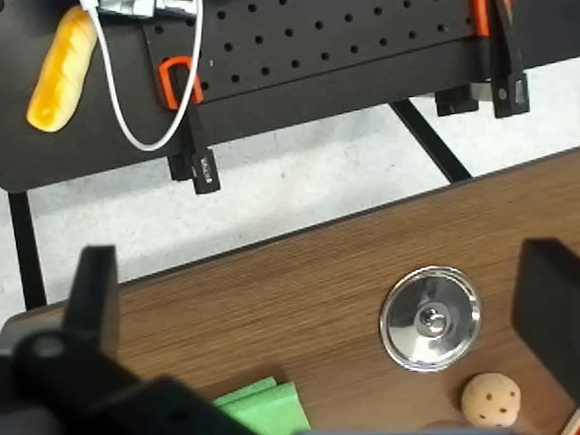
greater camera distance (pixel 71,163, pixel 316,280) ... Pixel 316,280
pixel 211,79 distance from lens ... 576 mm
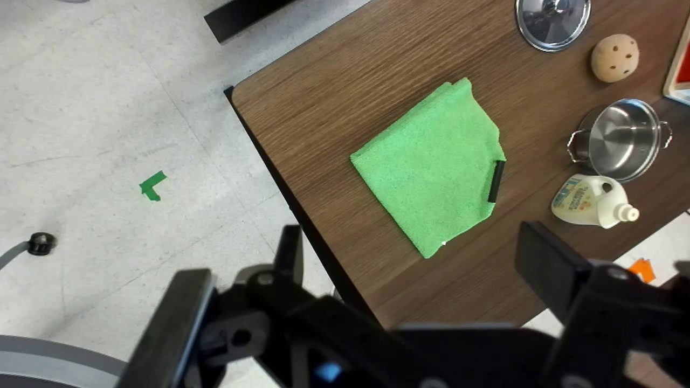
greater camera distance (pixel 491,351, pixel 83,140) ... Pixel 83,140
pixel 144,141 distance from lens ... 1058 mm
